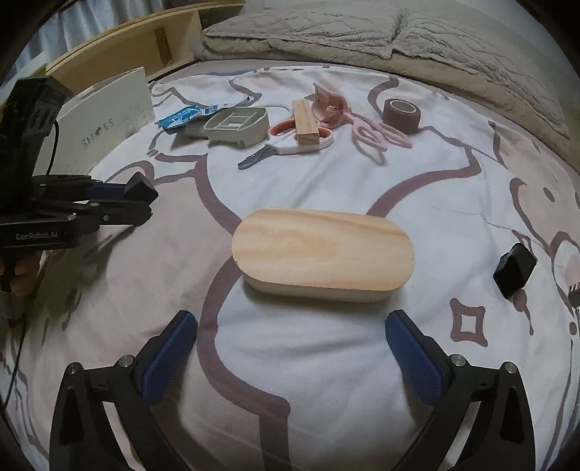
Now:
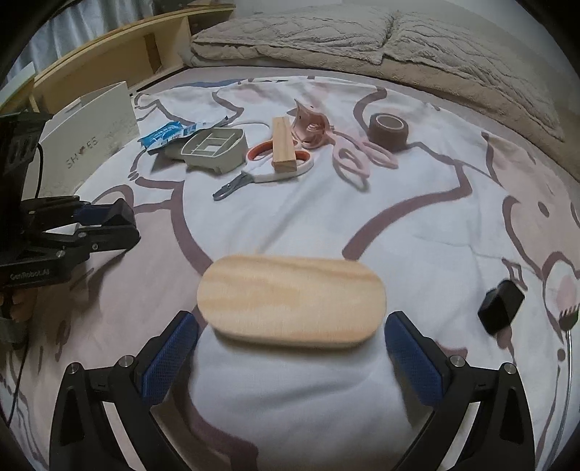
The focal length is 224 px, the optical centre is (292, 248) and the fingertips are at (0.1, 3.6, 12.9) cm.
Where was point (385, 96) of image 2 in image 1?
[397, 85]
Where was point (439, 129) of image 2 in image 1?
[448, 116]
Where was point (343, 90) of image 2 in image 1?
[357, 78]
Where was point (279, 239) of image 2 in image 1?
[306, 203]
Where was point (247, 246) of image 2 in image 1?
[275, 208]
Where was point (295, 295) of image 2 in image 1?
[328, 247]
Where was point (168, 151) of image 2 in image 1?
[188, 130]
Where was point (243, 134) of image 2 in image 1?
[265, 113]
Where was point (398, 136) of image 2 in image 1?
[411, 120]
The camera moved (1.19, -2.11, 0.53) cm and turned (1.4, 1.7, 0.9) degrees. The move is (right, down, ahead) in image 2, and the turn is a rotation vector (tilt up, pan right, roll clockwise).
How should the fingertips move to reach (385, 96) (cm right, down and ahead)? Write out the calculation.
Same point in image 1: (397, 85)
Lens distortion: too large to triangulate
Depth by eye ≈ 21.5 cm
Right of the camera ≈ 11.7 cm
Down from the camera ≈ -19.2 cm
Offset = (right, down, depth) - fingertips = (11.7, -19.2, 21.5) - (0.1, 3.6, 12.9) = (11.6, -22.8, 8.6) cm
Would the fingertips close on that exact spot? no
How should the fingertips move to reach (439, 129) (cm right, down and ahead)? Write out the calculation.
Same point in image 1: (448, 116)
Lens distortion: too large to triangulate
Depth by eye ≈ 19.8 cm
Right of the camera ≈ 17.7 cm
Down from the camera ≈ -14.5 cm
Offset = (right, down, depth) - fingertips = (17.7, -14.5, 19.8) - (0.1, 3.6, 12.9) = (17.6, -18.1, 6.9) cm
Would the fingertips close on that exact spot? no
